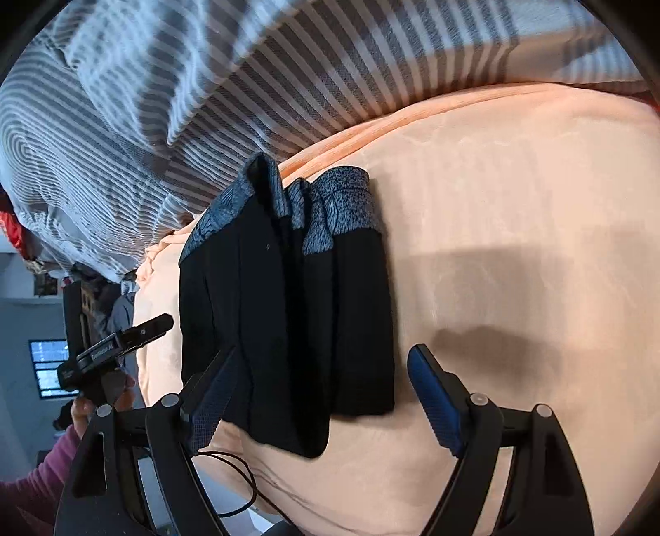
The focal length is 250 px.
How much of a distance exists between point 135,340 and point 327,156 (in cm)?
25.5

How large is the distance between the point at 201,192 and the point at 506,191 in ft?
1.04

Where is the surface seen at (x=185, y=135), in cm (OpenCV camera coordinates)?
(-13.4, -13.8, 18.9)

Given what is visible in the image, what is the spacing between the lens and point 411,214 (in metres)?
0.17

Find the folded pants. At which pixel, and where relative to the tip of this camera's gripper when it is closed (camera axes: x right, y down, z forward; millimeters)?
(289, 330), offset (-21, -8, 11)

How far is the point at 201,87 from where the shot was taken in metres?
0.12

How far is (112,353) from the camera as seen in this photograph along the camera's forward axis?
17.3 centimetres

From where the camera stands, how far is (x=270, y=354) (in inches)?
5.62

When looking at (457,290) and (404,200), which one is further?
(404,200)

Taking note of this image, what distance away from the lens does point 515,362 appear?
114 mm

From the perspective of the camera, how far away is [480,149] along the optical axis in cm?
13.7

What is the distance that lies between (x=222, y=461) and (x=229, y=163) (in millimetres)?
408

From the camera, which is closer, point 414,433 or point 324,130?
point 414,433

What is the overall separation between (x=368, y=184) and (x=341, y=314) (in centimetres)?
9.9

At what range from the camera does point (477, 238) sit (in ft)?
0.46

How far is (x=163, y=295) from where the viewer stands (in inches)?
16.48

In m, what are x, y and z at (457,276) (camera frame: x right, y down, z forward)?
(0.084, -0.001, 0.145)
